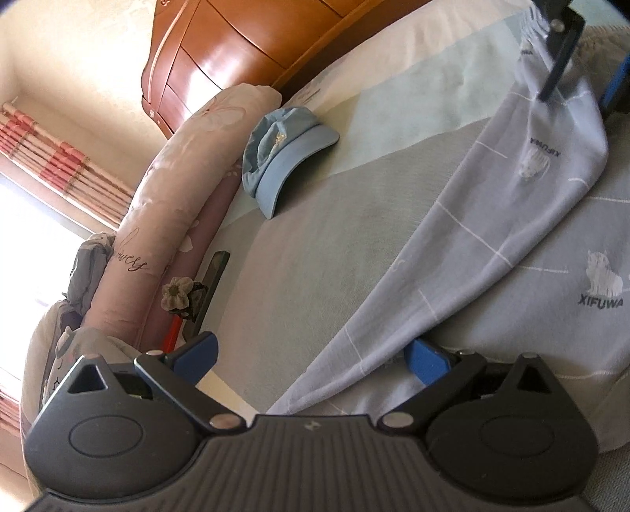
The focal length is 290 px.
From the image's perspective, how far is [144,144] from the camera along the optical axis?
1.701 m

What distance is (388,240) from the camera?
19.4cm

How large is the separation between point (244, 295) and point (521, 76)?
0.350m

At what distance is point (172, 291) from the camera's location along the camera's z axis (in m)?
0.433

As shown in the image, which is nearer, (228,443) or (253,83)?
(228,443)

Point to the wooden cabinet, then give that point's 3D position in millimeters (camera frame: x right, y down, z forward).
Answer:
[236,51], at (-232, -667, 715)

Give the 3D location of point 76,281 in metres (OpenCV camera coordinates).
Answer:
(-0.500, 0.033, 0.480)

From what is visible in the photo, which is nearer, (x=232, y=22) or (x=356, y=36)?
(x=356, y=36)

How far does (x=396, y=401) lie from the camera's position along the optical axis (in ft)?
0.430

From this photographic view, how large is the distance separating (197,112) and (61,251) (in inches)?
76.70

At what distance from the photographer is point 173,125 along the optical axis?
4.026 ft

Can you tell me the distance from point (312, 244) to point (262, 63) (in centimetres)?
75.9

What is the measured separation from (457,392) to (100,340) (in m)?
0.495

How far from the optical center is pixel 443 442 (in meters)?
0.049

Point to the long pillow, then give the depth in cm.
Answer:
(165, 189), 56.0 cm

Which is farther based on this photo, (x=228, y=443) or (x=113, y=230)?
(x=113, y=230)

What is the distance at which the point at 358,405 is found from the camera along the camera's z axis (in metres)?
0.148

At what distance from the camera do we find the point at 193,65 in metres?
0.841

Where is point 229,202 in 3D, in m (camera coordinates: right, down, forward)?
(-0.187, -0.147, 0.644)
